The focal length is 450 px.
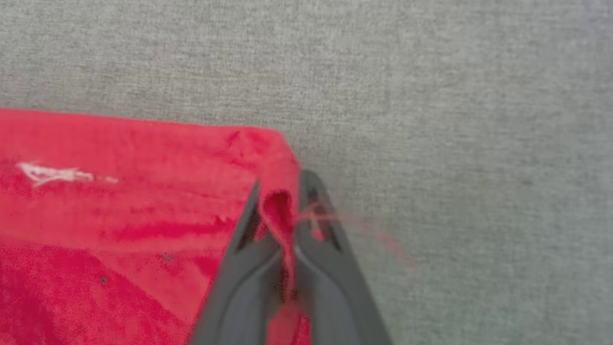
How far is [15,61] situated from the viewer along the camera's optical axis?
17.8cm

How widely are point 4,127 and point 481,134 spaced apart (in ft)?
0.546

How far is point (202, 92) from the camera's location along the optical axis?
16.5 cm

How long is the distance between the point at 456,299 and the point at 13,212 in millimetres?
156

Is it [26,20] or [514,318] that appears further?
[26,20]

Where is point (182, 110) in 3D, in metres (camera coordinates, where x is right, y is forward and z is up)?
(-0.046, 0.165, 0.023)

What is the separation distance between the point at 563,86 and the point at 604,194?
0.124 feet

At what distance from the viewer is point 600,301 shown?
14.1cm

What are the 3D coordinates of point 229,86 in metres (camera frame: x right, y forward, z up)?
(-0.029, 0.165, 0.032)

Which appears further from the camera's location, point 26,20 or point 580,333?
point 26,20

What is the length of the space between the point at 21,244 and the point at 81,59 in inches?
2.96

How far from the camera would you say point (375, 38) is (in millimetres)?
163

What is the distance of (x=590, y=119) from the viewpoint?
150 millimetres

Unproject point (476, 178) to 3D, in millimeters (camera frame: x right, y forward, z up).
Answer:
(55, 150, -2)

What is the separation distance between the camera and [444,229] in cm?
14.8

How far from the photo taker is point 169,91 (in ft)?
0.548

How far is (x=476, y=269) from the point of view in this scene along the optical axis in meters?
0.145

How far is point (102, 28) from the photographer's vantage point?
0.177m

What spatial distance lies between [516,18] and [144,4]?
0.141 m
